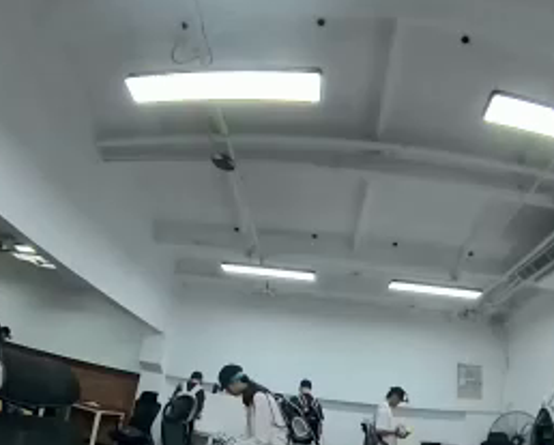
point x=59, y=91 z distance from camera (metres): 2.800
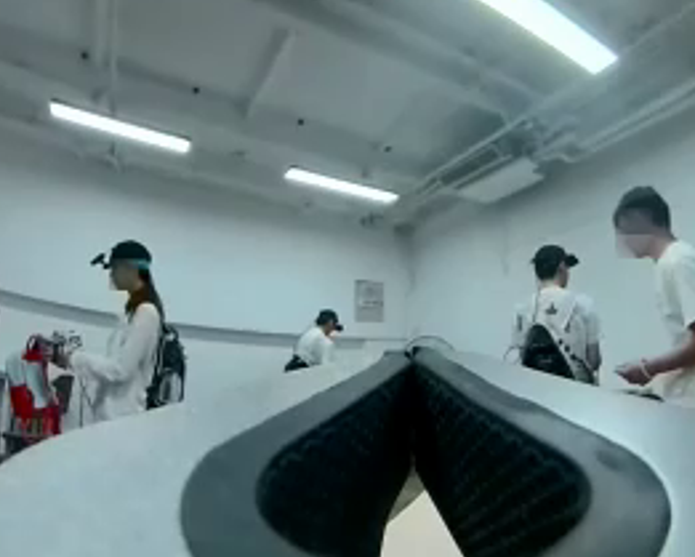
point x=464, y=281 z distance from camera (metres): 4.997
